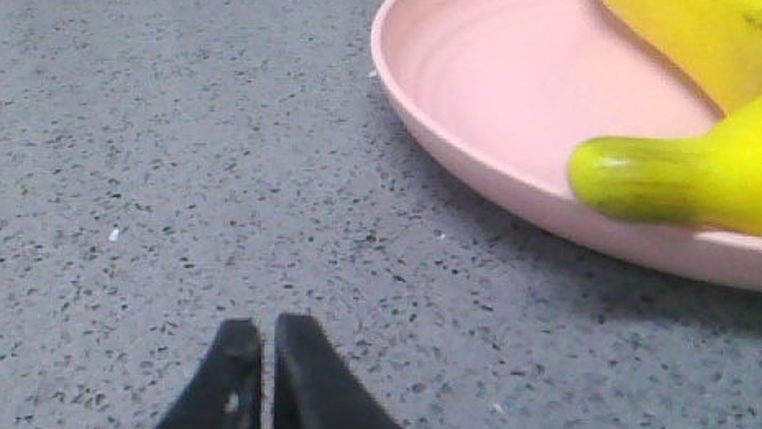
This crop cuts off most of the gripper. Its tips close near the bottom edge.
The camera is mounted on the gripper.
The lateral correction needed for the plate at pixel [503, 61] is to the right.
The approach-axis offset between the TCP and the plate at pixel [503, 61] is 0.187 m.
